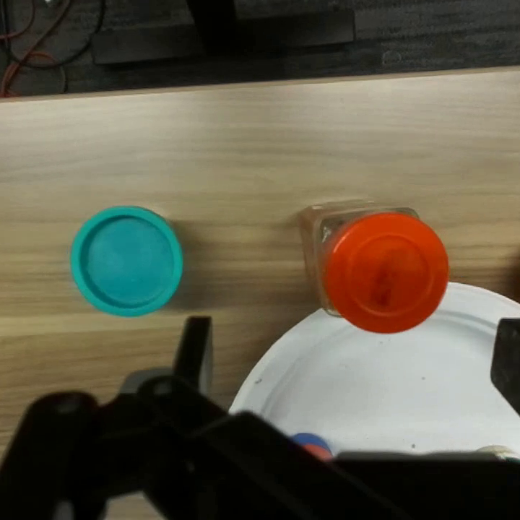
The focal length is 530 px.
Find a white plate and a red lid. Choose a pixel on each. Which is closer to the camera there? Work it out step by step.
White plate: pixel (392, 392), depth ≈ 30.4 cm
Red lid: pixel (386, 275), depth ≈ 18.6 cm
Comparison: 18.6 < 30.4
Closer to the camera: red lid
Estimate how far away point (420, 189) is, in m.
0.287
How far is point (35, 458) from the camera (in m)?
0.093
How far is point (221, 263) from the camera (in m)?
0.295
